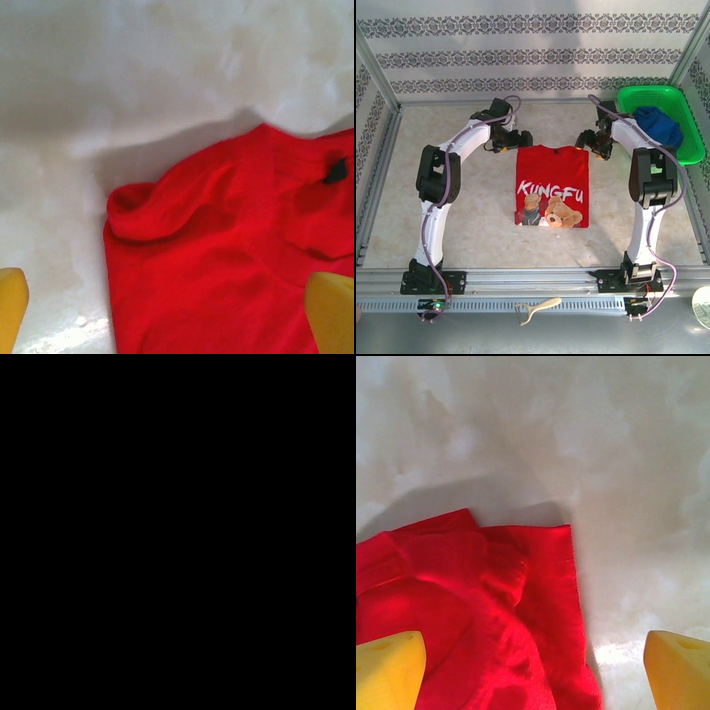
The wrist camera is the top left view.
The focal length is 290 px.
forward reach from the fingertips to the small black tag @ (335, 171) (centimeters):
10.0
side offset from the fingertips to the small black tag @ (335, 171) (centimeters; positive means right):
10.9
